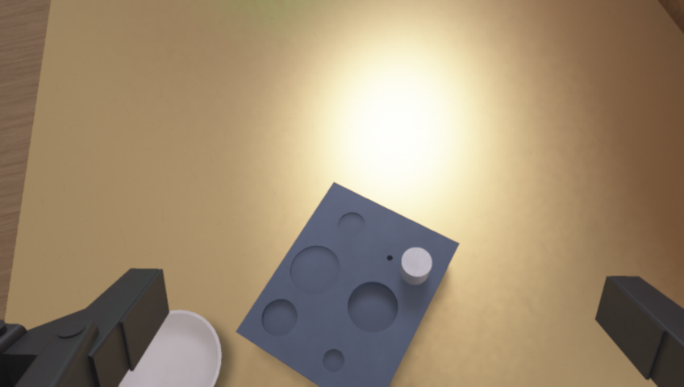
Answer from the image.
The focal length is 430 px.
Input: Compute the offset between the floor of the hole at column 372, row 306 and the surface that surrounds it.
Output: 1.2 centimeters
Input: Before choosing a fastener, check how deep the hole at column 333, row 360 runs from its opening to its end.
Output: 0.5 centimeters
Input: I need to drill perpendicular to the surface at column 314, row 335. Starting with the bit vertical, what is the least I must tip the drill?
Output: 0 deg
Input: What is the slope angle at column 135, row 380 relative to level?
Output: 45 deg
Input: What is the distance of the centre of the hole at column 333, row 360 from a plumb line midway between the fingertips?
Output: 4.0 centimeters
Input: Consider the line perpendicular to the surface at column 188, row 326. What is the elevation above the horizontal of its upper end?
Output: 50 deg
